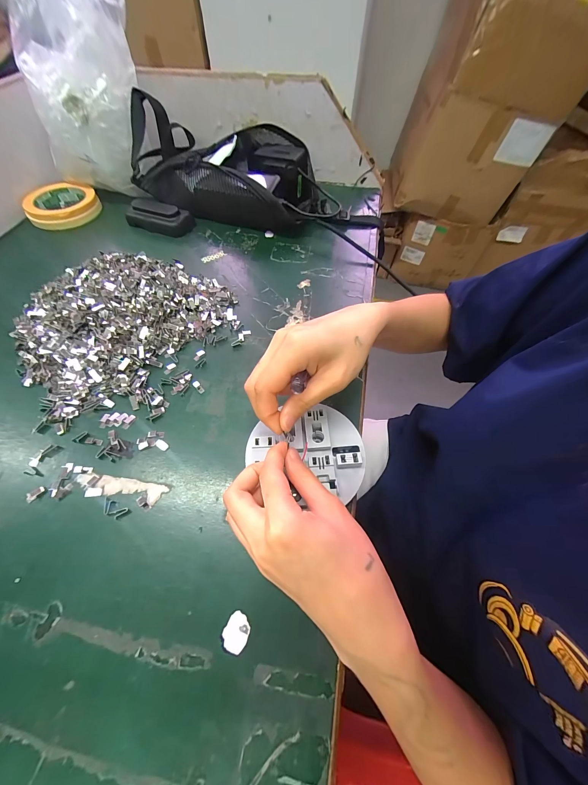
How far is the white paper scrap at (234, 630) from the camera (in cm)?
19.2
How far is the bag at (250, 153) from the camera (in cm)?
45.0
